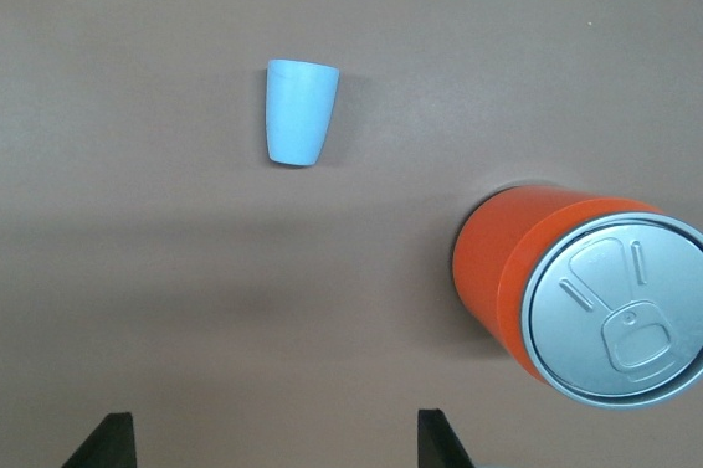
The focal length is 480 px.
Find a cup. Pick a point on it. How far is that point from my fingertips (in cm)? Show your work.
Where the fingertips would meet: pixel (276, 417), depth ≈ 16.4 cm
Cup: pixel (301, 88), depth ≈ 49.8 cm
Forward = object depth - fingertip depth = 49.8 - 16.4 = 33.4 cm
Right of the fingertips ≈ 0.3 cm
Down from the fingertips ≈ -21.9 cm
Straight-line distance = sqrt(forward^2 + right^2 + down^2) = sqrt(33.4^2 + 0.3^2 + (-21.9)^2) = 39.9 cm
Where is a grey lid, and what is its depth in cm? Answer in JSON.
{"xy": [612, 299], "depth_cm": 38.0}
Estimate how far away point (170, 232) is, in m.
0.604
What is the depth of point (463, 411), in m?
0.623
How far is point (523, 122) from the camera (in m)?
0.554
